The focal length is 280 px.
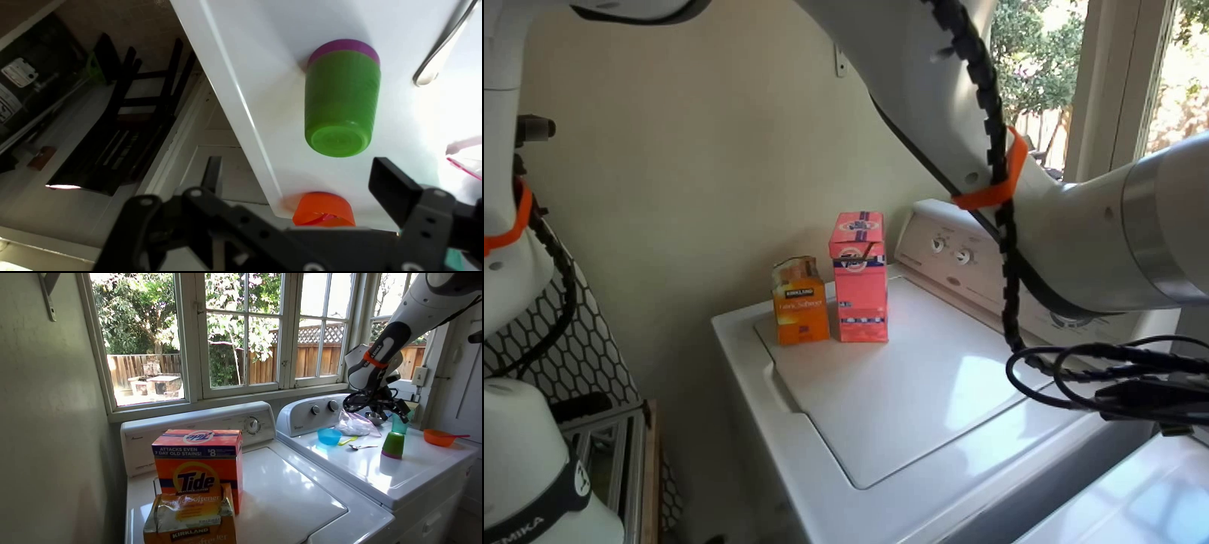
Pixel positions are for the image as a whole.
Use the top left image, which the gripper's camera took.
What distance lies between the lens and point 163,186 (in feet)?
3.770

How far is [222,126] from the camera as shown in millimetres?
1315

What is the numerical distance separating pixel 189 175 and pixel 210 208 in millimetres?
1083

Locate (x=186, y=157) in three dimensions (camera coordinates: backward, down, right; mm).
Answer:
(-1234, 92, -255)

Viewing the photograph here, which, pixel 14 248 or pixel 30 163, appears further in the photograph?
pixel 30 163

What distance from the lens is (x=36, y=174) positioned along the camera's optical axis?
1.391 m

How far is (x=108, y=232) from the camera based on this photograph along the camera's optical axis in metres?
1.017

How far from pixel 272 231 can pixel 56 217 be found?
136.7 centimetres

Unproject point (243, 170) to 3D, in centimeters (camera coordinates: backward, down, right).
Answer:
(-109.5, 13.5, 0.2)

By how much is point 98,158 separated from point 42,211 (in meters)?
0.356

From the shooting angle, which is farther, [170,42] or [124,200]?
[170,42]

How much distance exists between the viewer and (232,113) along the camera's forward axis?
1.341 ft

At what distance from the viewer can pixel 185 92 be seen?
4.930ft

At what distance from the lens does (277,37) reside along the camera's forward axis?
0.292 m

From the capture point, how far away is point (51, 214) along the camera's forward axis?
1181mm

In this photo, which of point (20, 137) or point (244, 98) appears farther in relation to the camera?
point (20, 137)

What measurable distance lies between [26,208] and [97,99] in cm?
69.7
